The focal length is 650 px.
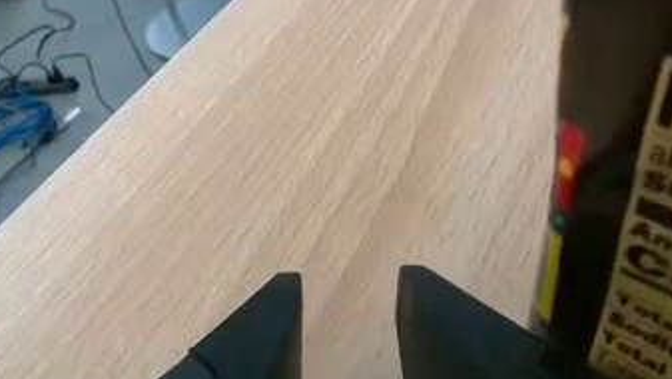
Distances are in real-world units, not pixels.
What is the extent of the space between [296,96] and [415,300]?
0.10m

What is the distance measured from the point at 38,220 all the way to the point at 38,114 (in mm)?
1791

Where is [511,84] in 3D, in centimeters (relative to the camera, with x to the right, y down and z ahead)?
(4.6, -2.8, 17.3)

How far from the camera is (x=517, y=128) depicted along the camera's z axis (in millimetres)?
162

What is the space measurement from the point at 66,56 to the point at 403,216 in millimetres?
2052

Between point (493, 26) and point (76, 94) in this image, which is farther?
point (76, 94)

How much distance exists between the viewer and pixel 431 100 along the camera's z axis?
174 mm

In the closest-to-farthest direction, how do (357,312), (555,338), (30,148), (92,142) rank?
1. (555,338)
2. (357,312)
3. (92,142)
4. (30,148)

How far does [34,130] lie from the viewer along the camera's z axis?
67.87 inches

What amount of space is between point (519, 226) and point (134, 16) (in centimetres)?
211.5

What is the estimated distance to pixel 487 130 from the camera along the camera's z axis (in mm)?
163

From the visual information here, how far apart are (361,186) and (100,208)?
0.07 metres

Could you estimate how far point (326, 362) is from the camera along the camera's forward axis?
127mm

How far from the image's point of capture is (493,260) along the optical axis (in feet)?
0.45

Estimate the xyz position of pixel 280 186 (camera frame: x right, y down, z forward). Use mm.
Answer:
(-14, -1, 162)

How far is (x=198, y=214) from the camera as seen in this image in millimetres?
160

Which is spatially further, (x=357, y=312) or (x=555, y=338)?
(x=357, y=312)

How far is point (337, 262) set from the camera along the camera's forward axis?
0.469 ft

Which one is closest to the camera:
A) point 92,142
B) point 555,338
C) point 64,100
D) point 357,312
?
point 555,338

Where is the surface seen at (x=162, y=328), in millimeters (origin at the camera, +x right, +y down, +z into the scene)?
(-38, 30, 138)

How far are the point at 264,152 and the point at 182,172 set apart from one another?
23 mm

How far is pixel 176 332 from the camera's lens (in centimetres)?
13.7
